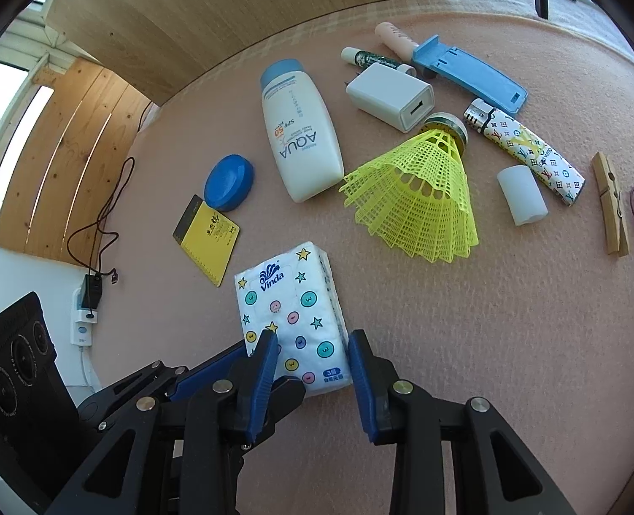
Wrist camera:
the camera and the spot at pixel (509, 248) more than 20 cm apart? nope
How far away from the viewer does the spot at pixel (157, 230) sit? Estimated at 26.8 cm.
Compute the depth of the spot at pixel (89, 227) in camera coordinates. It's 38.5 cm away.
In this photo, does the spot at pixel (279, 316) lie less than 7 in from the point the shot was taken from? yep
